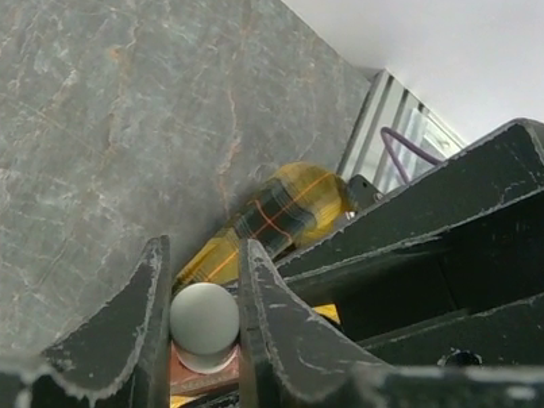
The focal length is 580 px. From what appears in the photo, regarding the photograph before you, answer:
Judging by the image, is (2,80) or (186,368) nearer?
(186,368)

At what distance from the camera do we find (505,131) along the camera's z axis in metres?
0.17

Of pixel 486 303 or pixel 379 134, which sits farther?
pixel 379 134

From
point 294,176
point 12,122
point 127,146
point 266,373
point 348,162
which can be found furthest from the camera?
point 348,162

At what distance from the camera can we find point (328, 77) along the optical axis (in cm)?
73.2

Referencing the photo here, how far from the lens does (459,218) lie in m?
0.17

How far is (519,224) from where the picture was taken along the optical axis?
175 millimetres

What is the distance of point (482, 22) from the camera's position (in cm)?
72.1

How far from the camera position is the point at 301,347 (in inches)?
3.23

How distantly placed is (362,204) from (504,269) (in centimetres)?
46.4

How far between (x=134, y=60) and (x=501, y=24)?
44.6 cm

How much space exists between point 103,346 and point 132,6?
0.56 meters

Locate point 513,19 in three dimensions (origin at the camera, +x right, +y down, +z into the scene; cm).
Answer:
(28.4, -21.9, 70.8)

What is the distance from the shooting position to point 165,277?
0.11 meters

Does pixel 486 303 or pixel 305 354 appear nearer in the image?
pixel 305 354

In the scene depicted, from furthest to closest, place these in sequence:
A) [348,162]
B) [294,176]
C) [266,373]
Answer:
[348,162] → [294,176] → [266,373]

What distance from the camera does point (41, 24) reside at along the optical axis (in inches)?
19.74

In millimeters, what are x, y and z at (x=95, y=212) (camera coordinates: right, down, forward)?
(-145, 7, 467)

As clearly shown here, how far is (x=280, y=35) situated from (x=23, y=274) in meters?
0.43

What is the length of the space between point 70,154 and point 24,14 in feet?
0.46

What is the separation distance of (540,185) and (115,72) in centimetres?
44.8

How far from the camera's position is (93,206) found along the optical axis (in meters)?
0.47

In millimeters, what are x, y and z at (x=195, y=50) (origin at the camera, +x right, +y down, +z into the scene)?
(-82, -163, 607)
